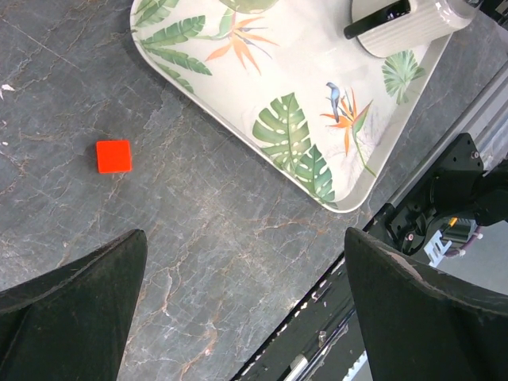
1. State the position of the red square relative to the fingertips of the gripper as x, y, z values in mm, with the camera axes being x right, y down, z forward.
(-104, -51, 120)
